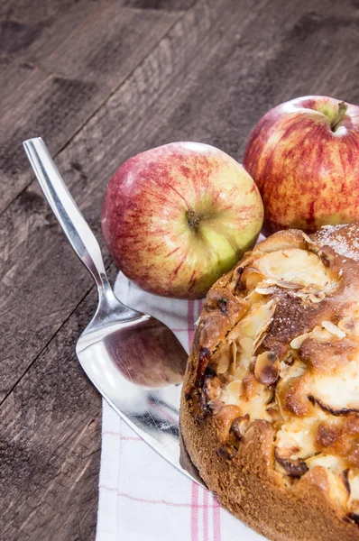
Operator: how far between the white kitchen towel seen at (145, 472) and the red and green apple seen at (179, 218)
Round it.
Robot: 0.12 meters
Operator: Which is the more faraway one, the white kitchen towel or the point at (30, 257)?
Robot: the point at (30, 257)
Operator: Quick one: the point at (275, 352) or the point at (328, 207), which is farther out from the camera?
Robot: the point at (328, 207)
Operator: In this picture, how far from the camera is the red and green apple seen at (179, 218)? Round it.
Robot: 0.53 meters
